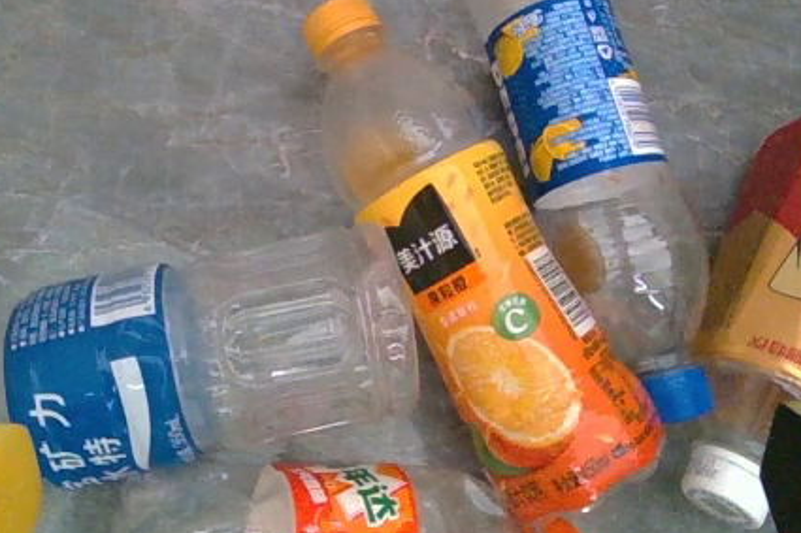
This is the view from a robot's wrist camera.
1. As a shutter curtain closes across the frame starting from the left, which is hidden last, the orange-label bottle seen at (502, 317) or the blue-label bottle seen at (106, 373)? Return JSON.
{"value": "the orange-label bottle"}
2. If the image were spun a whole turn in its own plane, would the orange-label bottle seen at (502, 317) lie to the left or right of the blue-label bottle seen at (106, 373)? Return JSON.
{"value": "right"}
